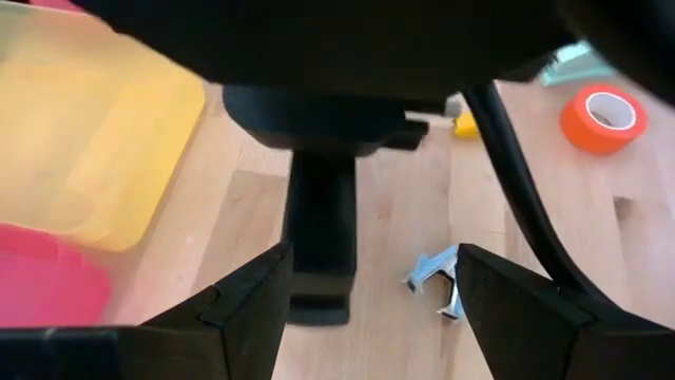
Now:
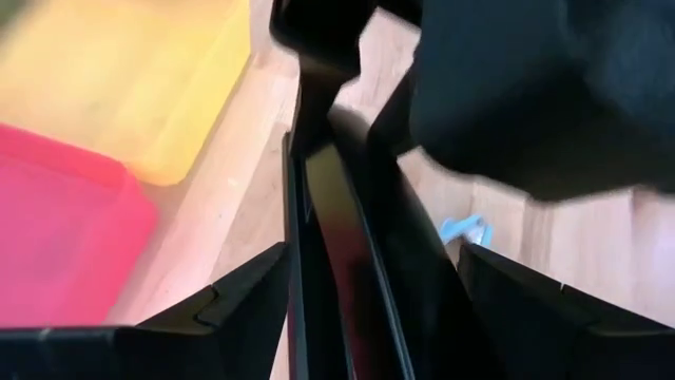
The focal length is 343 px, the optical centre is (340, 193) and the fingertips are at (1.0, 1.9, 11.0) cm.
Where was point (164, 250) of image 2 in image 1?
[119, 319]
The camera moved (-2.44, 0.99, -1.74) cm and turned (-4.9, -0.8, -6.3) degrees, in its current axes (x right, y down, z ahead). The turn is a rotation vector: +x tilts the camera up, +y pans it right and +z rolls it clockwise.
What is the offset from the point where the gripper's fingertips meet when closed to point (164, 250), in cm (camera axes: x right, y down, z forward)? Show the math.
Same point in image 1: (119, 319)
Lens distortion: small
Without the rotation = (119, 319) rotated by (4.9, 0.8, 6.3) degrees = (120, 262)
Parallax in x = 120 - 164 = -44 px
Pixels from centre = 120 - 340 = -220 px
Depth = (focal length * move right - pixels from centre * move ahead) / parallax = (343 * (-2.44) - (-220) * (-1.74)) / (-44) = (-836.92 - 382.8) / (-44) = -1219.72 / (-44) = 27.7 cm
Right of the camera ≈ -14.4 cm
Down from the camera ≈ 4.6 cm
From the fingertips = (right, down, depth) - fingertips = (-14.4, 4.6, 27.7) - (1.0, 1.9, 11.0) = (-15.4, 2.7, 16.7) cm
Between the fingers? no
